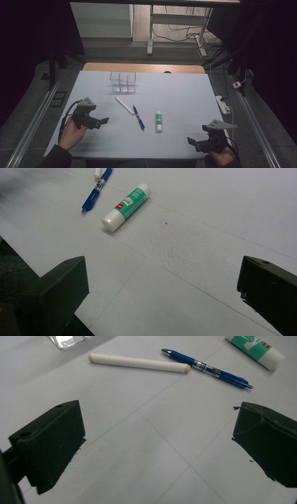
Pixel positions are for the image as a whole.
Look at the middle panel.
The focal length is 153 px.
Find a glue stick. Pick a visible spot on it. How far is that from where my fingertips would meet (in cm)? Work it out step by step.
Where the fingertips would meet: pixel (160, 260), depth ~ 11.2 cm
Glue stick: pixel (126, 207), depth ~ 23.4 cm
Forward = object depth - fingertip depth = 23.4 - 11.2 = 12.2 cm
Right of the fingertips ~ -4.2 cm
Down from the fingertips ~ -7.5 cm
Straight-line distance = sqrt(forward**2 + right**2 + down**2) = sqrt(12.2**2 + (-4.2)**2 + (-7.5)**2) = 14.9 cm
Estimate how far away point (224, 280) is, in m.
0.18
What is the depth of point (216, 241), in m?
0.21
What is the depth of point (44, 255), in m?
0.24
